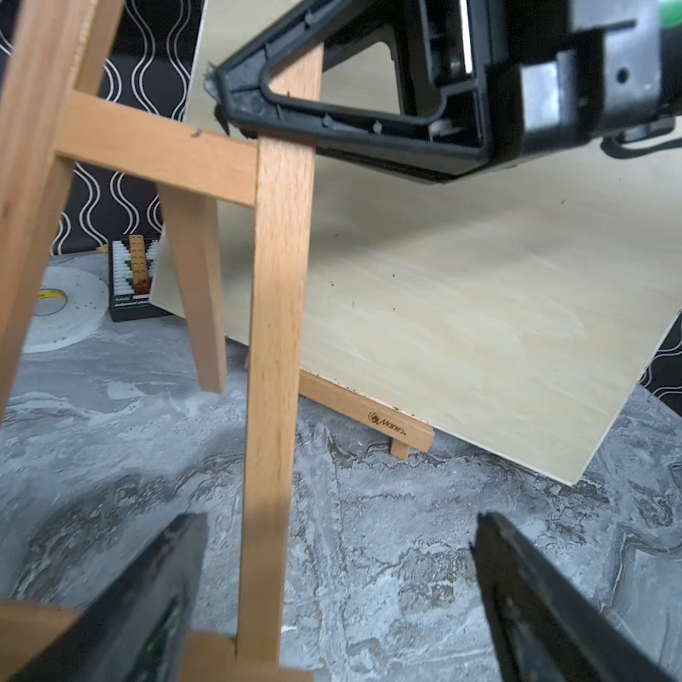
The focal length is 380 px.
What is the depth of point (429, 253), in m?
0.33
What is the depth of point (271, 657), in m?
0.13
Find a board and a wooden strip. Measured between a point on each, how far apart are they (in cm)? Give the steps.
Board: at (497, 292), depth ≈ 32.7 cm
Wooden strip: at (115, 136), depth ≈ 12.9 cm
Difference in the image plane ≈ 21.1 cm
Depth difference = 32.7 − 12.9 = 19.8 cm
Straight-line distance = √(difference in the image plane² + depth difference²) = √(21.1² + 19.8²) = 28.9 cm
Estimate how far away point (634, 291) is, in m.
0.31
